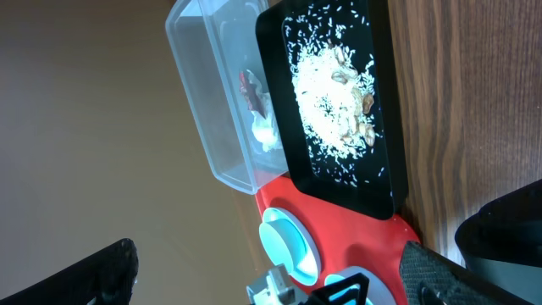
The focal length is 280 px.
Need to know the nearer one: the surface at (x=242, y=276) or the surface at (x=361, y=119).

the surface at (x=361, y=119)

The surface at (x=211, y=191) is how far from the camera in centimetres? No need to be exact. Write numbers in words.

eighty-one centimetres

Let me check the distance from the surface at (x=482, y=260) to the surface at (x=186, y=276). Give it in centimetres. No need to be exact. Write numbers in words.

eighty-one centimetres

What's the camera's distance to the surface at (x=186, y=276) in centimetres? No need to be exact. Write numbers in words.

seventy-nine centimetres

